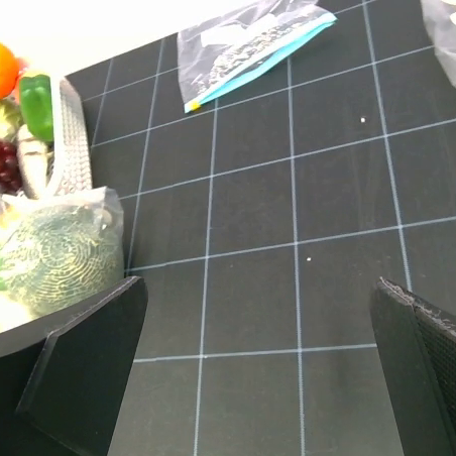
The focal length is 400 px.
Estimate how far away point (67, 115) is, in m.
0.56
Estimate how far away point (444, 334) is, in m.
0.10
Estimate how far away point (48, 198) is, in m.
0.45
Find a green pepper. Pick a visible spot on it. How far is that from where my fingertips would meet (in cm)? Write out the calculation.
Where the fingertips would meet: at (255, 289), depth ≈ 14.9 cm
Green pepper: at (35, 101), depth ≈ 54.7 cm
Forward = object depth - fingertip depth = 54.7 - 14.9 = 39.8 cm
Right of the fingertips ≈ -31.5 cm
Down from the fingertips ≈ -21.4 cm
Straight-line distance = √(forward² + right² + down²) = √(39.8² + (-31.5)² + (-21.4)²) = 55.1 cm
